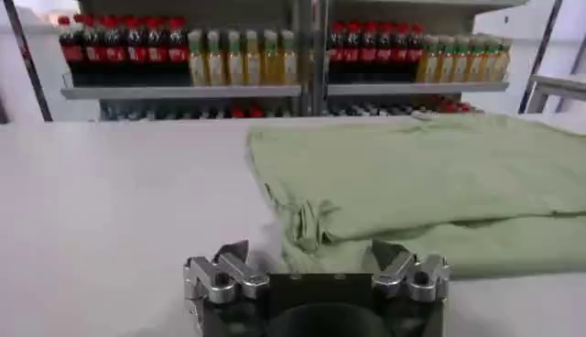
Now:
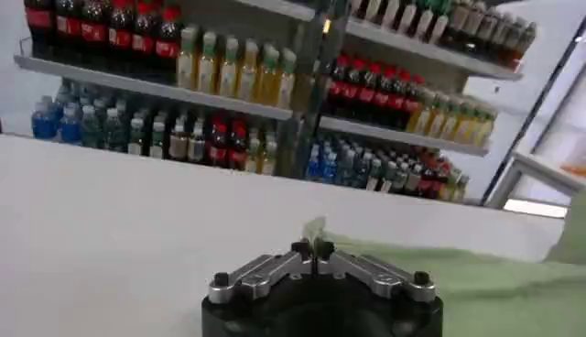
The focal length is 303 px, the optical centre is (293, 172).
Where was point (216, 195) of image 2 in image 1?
[230, 135]
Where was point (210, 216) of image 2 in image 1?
[225, 145]
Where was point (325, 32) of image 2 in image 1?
[315, 2]
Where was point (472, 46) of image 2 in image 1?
out of view
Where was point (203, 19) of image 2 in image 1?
[205, 23]
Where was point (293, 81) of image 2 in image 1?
[296, 59]
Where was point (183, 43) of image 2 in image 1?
[191, 46]
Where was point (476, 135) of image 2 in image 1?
[491, 70]
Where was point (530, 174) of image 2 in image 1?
[556, 93]
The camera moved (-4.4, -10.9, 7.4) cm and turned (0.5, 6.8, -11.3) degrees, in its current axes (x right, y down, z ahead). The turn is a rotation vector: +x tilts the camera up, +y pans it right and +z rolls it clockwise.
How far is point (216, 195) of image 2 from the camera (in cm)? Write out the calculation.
In image 1: (230, 135)
Lens distortion: small
With the camera's turn undone = (230, 135) rotated by (-0.5, -6.8, 11.3) degrees = (200, 121)
Shift in y = 121 - 195 = -74 px
Pixels from centre = 121 - 172 = -51 px
Depth = (focal length × move down - pixels from centre × move ahead) / shift = (303 × (-10.9) - (-51) × 7.4) / (-74) = (-3302.7 - (-377.4)) / (-74) = -2925.3 / (-74) = 39.5 cm
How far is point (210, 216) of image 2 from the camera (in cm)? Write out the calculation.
In image 1: (225, 145)
Lens distortion: small
With the camera's turn undone = (225, 145) rotated by (-0.5, -6.8, 11.3) degrees = (193, 130)
Shift in y = 130 - 216 = -86 px
Pixels from centre = 130 - 172 = -42 px
Depth = (focal length × move down - pixels from centre × move ahead) / shift = (303 × (-10.9) - (-42) × 7.4) / (-86) = (-3302.7 - (-310.8)) / (-86) = -2991.9 / (-86) = 34.8 cm
